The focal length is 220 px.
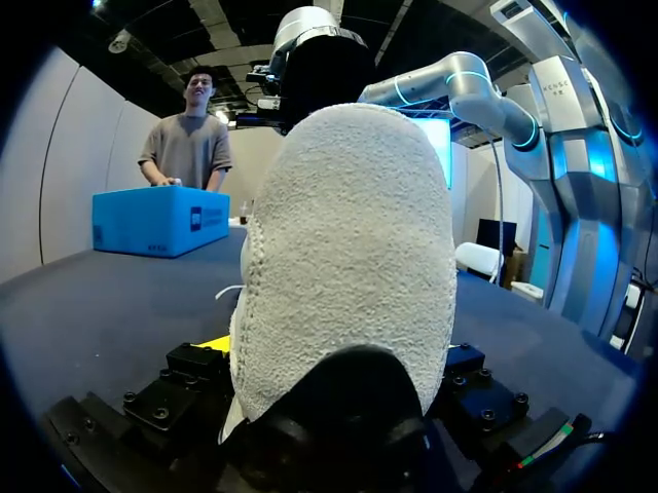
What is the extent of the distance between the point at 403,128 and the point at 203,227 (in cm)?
53.7

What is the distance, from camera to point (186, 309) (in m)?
0.181

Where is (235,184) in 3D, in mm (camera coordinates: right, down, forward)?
(-1091, -806, 2354)

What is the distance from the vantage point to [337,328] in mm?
50

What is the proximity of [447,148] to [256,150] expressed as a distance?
81.39 inches

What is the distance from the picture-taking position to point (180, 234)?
0.368 m

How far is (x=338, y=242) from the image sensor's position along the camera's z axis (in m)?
0.053

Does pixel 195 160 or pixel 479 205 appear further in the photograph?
pixel 479 205

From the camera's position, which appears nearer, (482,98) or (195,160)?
(482,98)

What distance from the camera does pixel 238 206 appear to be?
238.8cm

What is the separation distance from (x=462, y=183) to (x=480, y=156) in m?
0.592

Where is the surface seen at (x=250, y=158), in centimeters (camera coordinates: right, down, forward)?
(-91.7, -111.1, 231.5)

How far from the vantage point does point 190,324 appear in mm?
159

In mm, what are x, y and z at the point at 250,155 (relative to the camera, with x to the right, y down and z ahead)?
(-920, -1151, 2309)

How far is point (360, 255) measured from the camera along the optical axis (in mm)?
53

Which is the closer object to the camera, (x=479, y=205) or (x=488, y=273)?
(x=488, y=273)

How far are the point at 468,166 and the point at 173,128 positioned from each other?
287.6 cm

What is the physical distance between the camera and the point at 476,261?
1071mm

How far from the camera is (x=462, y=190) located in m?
2.151

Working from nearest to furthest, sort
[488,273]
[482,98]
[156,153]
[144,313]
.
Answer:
[144,313] < [482,98] < [156,153] < [488,273]

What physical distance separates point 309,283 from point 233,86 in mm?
5669

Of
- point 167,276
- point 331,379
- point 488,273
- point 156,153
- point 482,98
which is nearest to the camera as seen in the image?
point 331,379

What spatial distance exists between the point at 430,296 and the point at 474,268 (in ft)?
4.485
